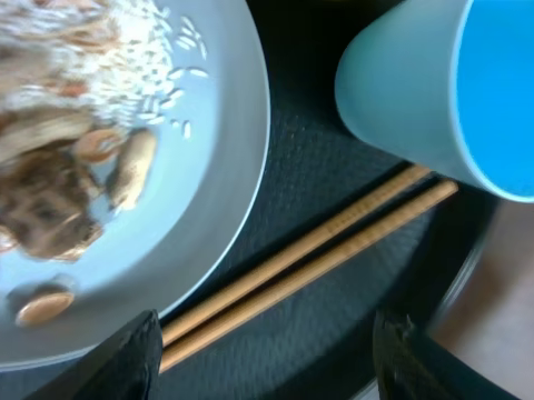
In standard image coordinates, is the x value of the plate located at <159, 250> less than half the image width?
yes
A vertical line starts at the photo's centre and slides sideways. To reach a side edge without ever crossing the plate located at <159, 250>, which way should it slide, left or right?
right
